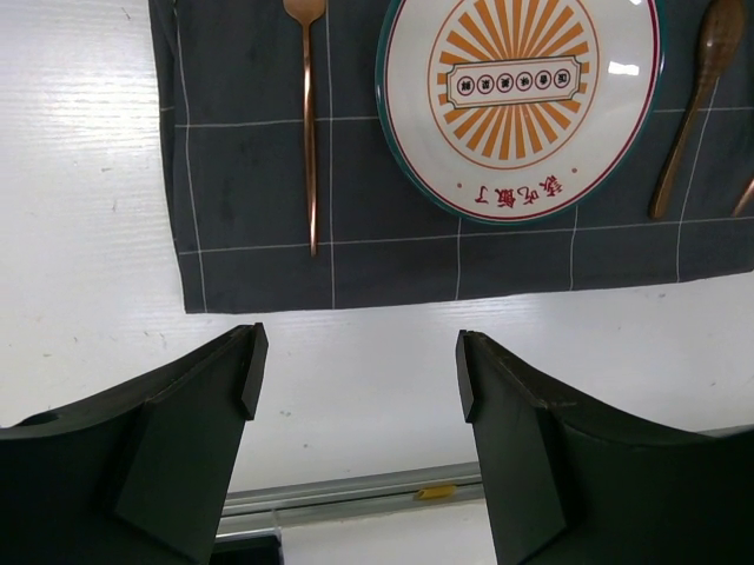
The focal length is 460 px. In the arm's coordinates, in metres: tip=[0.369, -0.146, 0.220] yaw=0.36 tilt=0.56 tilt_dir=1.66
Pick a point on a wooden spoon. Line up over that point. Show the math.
Wooden spoon: at (723, 22)
Going straight down, the gripper lands at: (323, 215)
Error right in the picture ≈ 0.281 m
Error up in the picture ≈ 0.134 m
Picture right, in the arm's axes = (cos(yaw), sin(yaw)) = (cos(0.36), sin(0.36)) = (0.936, 0.352)
Picture up, in the arm's axes = (-sin(yaw), cos(yaw)) = (-0.352, 0.936)
Move = error right · picture right + error up · picture up = 0.281 · (0.936, 0.352) + 0.134 · (-0.352, 0.936) = (0.216, 0.224) m
Target = tip + move = (0.369, -0.146) + (0.216, 0.224) = (0.585, 0.078) m
Length of the move = √(0.216² + 0.224²) = 0.311 m
Lined up to begin with (within 0.02 m)? 0.311 ≥ 0.02, so no
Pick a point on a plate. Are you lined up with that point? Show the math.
Plate: at (514, 102)
Going straight down, the gripper lands at: (323, 215)
Error right in the picture ≈ 0.136 m
Error up in the picture ≈ 0.079 m
Picture right, in the arm's axes = (cos(yaw), sin(yaw)) = (cos(0.36), sin(0.36)) = (0.936, 0.352)
Picture up, in the arm's axes = (-sin(yaw), cos(yaw)) = (-0.352, 0.936)
Move = error right · picture right + error up · picture up = 0.136 · (0.936, 0.352) + 0.079 · (-0.352, 0.936) = (0.099, 0.122) m
Target = tip + move = (0.369, -0.146) + (0.099, 0.122) = (0.468, -0.024) m
Length of the move = √(0.099² + 0.122²) = 0.157 m
Lined up (within 0.02 m)? 0.157 ≥ 0.02, so no
